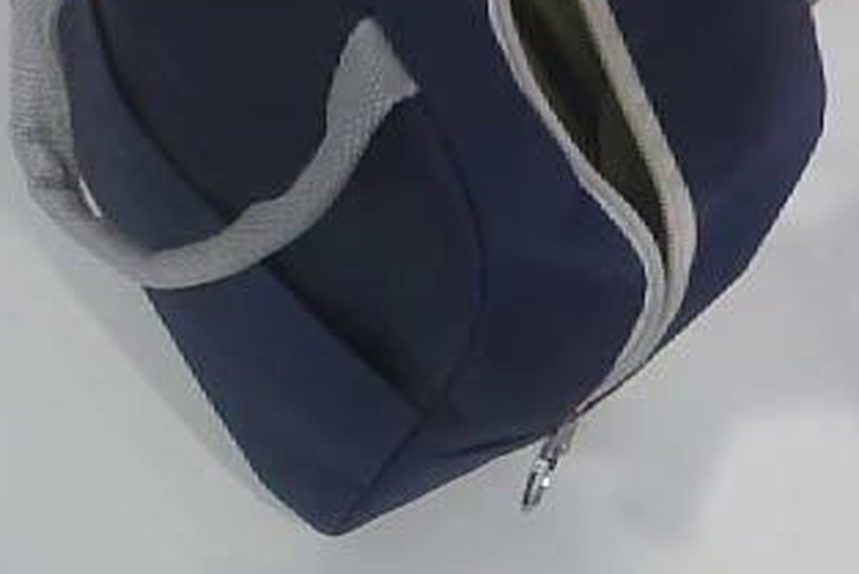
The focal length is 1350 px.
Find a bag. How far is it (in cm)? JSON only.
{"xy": [424, 102], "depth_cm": 29.3}
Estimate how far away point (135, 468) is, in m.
0.457
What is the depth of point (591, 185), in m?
0.314
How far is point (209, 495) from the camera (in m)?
0.463
